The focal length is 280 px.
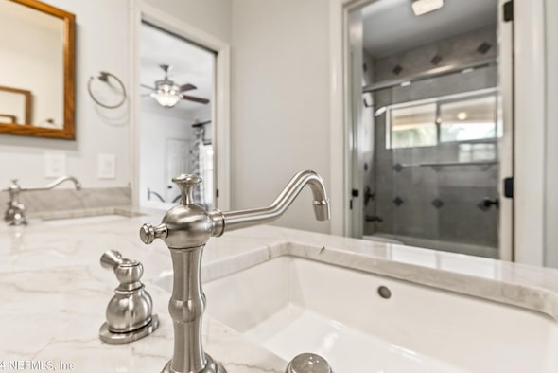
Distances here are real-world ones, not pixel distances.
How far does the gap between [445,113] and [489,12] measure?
2.72 feet

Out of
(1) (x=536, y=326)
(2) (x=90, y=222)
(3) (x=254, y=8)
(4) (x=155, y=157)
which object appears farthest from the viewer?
(4) (x=155, y=157)

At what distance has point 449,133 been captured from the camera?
2.68 meters

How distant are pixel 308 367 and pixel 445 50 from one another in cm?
313

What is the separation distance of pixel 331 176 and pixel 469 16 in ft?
6.60

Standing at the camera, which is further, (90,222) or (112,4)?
(112,4)

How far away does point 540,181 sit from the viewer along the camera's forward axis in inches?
34.9

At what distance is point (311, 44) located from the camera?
4.71 feet

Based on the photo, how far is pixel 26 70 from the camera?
1.12m

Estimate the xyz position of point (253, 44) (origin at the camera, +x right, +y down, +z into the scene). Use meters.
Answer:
(-0.16, -0.88, 1.72)

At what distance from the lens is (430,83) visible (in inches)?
108

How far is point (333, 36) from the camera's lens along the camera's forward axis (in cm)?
134

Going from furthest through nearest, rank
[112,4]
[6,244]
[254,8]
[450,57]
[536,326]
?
[450,57], [254,8], [112,4], [6,244], [536,326]

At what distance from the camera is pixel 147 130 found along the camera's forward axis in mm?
4535

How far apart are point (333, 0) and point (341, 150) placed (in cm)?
73

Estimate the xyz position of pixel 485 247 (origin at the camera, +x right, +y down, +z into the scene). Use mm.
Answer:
(1758, 519, 2426)

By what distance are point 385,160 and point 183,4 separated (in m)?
2.29

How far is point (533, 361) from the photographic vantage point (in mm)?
449

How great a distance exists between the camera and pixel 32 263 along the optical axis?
0.56m

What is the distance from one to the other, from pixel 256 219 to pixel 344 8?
55.6 inches

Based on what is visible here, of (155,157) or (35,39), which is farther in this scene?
(155,157)

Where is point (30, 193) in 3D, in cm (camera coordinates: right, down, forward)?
(-101, 3, 112)
